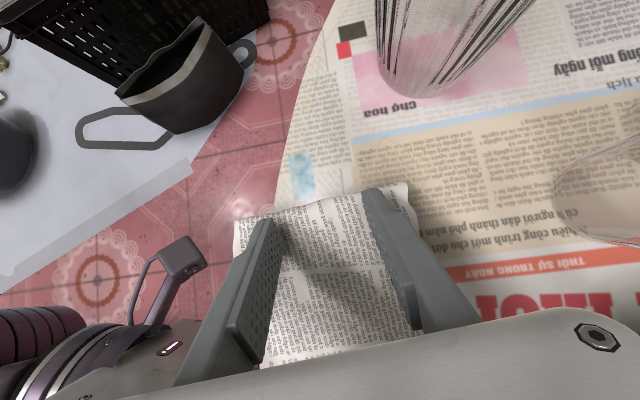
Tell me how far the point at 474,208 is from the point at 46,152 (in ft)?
3.15

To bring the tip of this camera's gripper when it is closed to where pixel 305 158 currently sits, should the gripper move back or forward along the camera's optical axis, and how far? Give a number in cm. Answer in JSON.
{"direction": "forward", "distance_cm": 3.0}

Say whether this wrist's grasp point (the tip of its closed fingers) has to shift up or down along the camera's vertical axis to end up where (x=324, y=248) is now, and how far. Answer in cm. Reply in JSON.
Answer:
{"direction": "down", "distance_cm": 2.2}

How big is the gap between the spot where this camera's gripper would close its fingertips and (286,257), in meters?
0.04

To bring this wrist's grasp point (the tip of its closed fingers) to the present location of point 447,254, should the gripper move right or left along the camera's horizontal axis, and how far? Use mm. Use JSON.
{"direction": "right", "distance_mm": 85}

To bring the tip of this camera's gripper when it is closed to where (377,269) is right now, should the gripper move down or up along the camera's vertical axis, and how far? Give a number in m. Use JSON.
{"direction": "down", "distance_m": 0.035}

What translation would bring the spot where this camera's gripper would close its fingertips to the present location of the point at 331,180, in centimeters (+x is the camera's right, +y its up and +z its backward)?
(0.8, 2.2, -2.5)

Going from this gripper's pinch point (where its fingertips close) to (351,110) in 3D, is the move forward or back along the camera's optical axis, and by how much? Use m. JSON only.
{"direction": "forward", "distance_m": 0.029}

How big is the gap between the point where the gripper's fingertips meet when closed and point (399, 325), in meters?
0.09

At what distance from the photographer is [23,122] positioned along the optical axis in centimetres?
63.7

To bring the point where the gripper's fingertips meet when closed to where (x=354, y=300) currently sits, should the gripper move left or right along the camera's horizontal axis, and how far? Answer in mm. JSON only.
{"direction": "right", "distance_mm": 21}

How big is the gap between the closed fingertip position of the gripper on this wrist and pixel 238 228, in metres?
0.06

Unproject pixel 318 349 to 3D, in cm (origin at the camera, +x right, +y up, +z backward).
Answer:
(-0.1, -9.5, -14.7)

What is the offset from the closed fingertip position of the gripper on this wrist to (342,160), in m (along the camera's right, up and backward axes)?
(0.016, 0.037, -0.025)

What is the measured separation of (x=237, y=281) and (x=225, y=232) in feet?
1.53

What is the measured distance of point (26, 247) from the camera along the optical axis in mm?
591

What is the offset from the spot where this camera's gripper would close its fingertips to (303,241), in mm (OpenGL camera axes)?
(-11, -18, 1)

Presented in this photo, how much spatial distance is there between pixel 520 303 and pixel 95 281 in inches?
30.97

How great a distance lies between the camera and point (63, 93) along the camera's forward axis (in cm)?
62.9

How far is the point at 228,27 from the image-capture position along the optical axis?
0.57 metres
